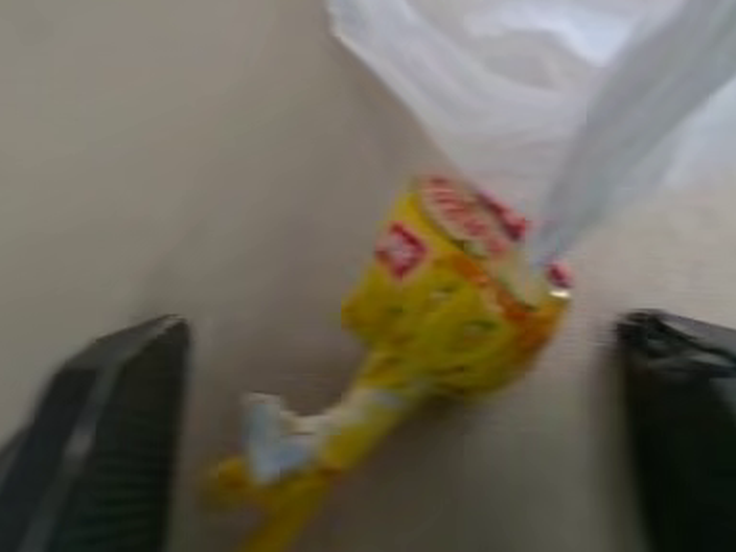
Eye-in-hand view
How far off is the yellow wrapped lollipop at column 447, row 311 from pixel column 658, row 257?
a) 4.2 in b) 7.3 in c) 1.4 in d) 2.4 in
c)
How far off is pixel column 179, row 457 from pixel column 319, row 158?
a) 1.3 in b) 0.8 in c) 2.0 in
c)
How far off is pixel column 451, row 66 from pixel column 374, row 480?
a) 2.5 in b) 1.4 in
a)
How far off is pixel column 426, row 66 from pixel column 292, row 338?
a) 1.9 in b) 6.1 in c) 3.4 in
a)
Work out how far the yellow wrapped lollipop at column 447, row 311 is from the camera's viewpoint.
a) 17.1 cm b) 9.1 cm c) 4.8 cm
b)
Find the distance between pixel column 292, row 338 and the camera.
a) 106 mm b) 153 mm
a)
